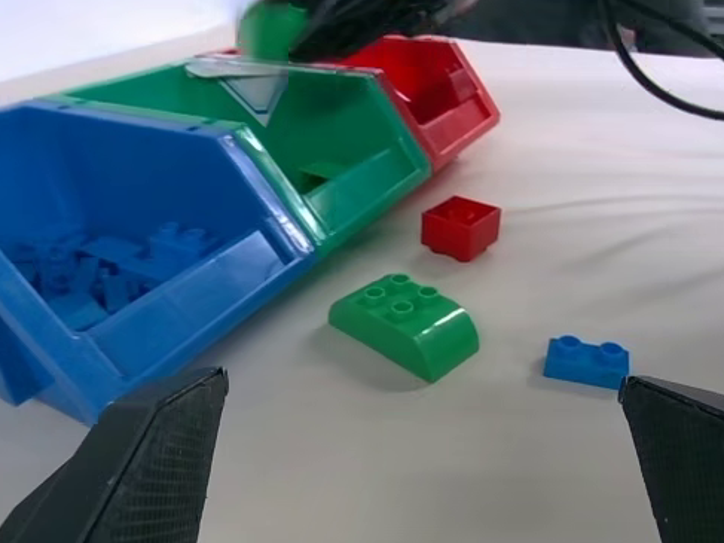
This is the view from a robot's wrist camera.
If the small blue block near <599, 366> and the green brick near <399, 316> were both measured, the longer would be the green brick.
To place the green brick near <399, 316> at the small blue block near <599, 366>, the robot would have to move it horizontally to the right in the image.
